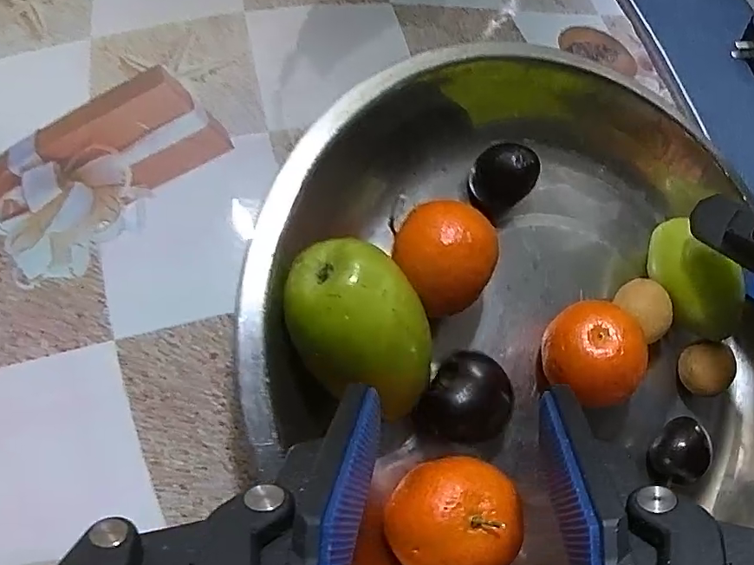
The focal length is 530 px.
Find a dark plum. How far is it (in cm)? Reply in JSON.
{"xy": [464, 398], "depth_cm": 15.5}
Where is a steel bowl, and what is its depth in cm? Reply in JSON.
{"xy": [272, 255], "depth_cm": 13.7}
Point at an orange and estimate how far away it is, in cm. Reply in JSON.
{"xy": [454, 523], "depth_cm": 13.0}
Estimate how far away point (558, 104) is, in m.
0.217
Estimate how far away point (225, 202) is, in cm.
16.9
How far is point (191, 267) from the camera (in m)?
0.158
